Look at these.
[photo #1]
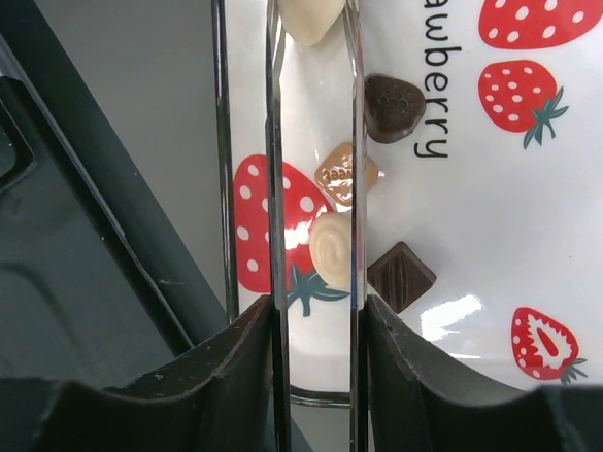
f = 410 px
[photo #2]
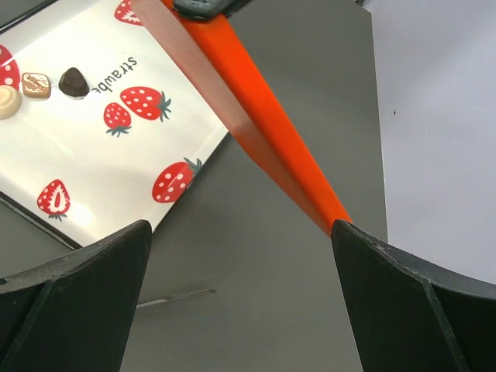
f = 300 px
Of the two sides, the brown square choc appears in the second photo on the left.
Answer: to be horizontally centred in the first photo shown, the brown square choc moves left.
